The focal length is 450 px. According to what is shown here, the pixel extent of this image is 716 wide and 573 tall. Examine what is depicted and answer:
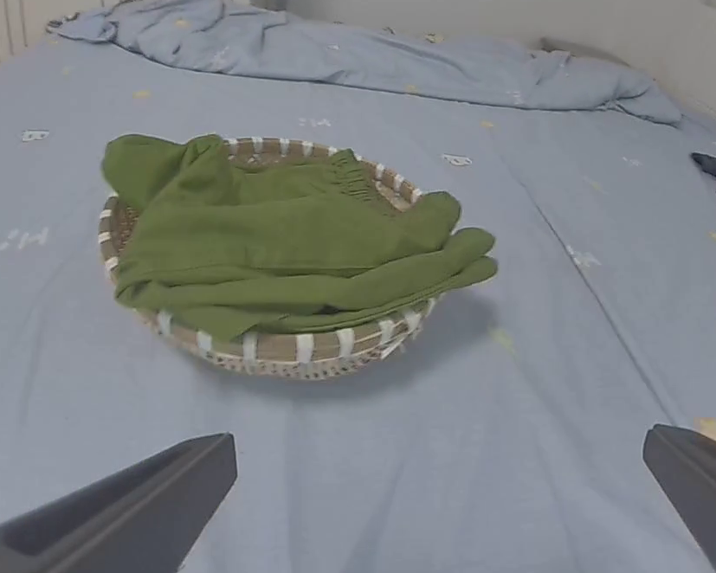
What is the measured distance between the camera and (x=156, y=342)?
1.136 feet

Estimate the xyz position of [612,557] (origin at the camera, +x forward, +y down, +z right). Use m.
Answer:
(0.247, 0.188, 0.160)

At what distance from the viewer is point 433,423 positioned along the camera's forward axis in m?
0.321

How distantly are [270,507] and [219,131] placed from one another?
0.516m

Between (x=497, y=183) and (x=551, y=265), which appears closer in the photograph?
(x=551, y=265)

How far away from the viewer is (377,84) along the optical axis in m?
0.824

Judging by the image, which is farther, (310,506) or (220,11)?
(220,11)

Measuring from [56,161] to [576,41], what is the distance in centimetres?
206.3

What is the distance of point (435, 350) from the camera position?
0.373 meters

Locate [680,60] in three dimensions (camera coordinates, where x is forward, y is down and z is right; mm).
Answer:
(1261, -835, 1197)

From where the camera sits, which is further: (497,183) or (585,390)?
(497,183)

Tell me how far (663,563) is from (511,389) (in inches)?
6.90

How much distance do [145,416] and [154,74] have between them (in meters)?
0.701

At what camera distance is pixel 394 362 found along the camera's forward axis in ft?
1.181

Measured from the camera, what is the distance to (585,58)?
1.064 metres

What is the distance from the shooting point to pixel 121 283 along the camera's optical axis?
235 millimetres

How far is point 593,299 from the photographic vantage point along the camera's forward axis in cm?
44.2

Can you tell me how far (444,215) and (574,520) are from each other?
0.804 ft

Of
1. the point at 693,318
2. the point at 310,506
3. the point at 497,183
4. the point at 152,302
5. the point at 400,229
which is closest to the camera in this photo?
the point at 152,302

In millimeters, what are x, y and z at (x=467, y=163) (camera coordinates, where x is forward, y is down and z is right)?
(638, -184, 161)

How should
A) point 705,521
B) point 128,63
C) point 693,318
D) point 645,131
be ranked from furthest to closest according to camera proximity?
point 645,131 → point 128,63 → point 693,318 → point 705,521

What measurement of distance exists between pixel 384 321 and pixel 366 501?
116mm

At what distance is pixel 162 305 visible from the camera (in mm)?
232
